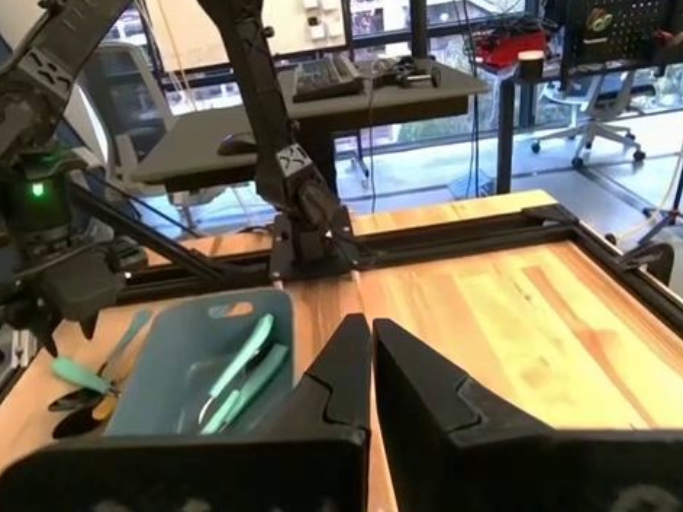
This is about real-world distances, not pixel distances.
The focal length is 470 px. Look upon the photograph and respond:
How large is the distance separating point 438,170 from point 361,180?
0.532 meters

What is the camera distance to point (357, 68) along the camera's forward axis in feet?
3.850

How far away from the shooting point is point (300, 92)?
1025 millimetres

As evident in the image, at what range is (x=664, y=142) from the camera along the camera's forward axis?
10.813ft

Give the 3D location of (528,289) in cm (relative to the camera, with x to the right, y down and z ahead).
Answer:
(23.0, 4.1, 58.0)

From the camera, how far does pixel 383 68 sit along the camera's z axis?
1.134m

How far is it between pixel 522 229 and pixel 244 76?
44.2 cm

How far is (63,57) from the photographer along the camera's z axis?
0.397m

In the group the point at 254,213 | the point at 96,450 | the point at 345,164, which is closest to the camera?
the point at 96,450

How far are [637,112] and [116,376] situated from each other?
3.962 m

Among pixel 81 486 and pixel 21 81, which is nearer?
pixel 81 486

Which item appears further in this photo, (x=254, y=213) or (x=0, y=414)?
(x=254, y=213)

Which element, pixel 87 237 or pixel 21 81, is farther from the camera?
pixel 87 237

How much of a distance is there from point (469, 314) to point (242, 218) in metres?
2.210

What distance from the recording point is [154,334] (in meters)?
0.460

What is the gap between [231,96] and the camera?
3.058 metres

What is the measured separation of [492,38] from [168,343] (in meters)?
2.511

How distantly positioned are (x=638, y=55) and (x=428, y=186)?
1.304 m

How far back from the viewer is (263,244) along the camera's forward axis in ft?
2.508

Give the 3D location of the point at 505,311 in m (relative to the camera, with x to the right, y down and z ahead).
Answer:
(0.191, 0.064, 0.549)

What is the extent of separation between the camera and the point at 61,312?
0.418m

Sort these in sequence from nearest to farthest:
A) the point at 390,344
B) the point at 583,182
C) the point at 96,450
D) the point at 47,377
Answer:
the point at 96,450 < the point at 390,344 < the point at 47,377 < the point at 583,182

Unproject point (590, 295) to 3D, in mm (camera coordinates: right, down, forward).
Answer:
(294, 46, 554)
